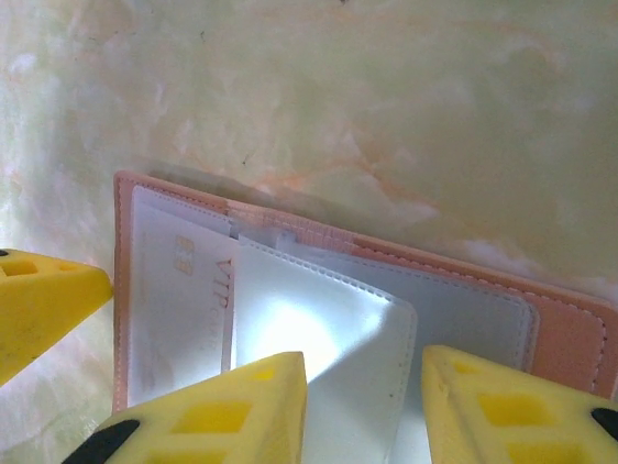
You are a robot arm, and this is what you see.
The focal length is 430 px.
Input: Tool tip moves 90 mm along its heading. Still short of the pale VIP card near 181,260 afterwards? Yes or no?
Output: No
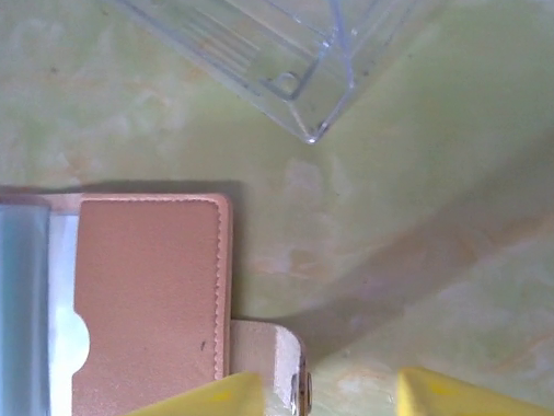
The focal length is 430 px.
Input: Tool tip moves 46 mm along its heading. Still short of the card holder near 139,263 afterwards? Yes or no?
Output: Yes
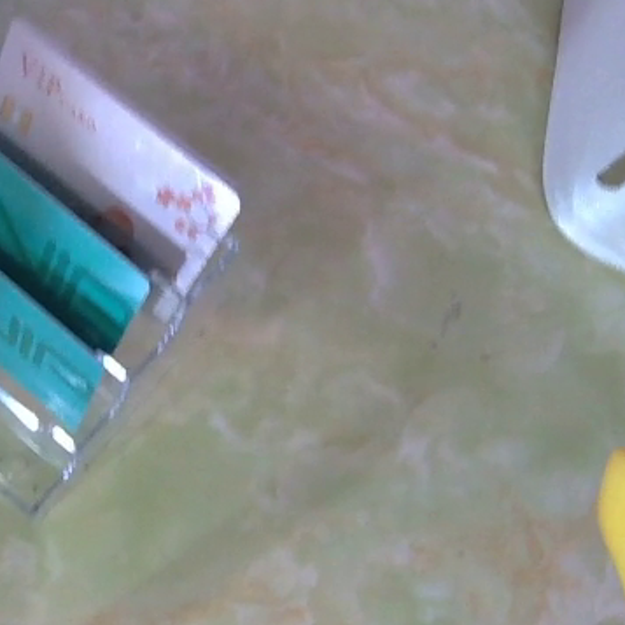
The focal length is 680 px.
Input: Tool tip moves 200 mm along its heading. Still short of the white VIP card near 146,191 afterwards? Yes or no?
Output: No
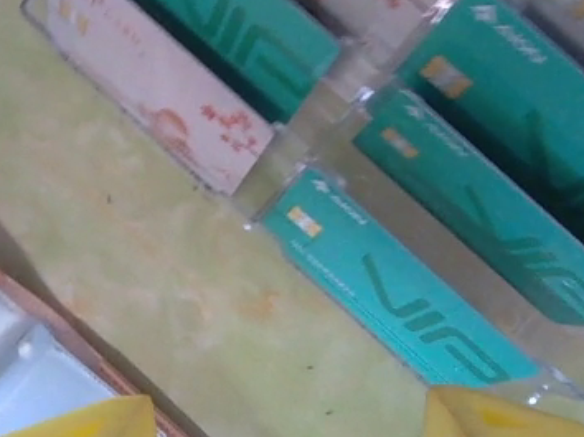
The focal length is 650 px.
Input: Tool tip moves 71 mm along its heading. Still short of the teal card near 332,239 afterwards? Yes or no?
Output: Yes
